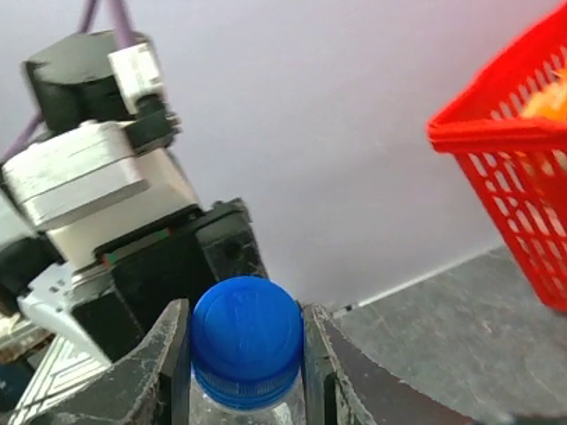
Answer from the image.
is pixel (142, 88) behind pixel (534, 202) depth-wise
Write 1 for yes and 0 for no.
0
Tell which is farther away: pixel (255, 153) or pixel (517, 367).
pixel (255, 153)
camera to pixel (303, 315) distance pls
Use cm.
approx. 13.8 cm
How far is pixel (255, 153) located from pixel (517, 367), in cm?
approx. 40.5 cm
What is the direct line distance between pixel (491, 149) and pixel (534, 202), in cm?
approx. 6.8 cm
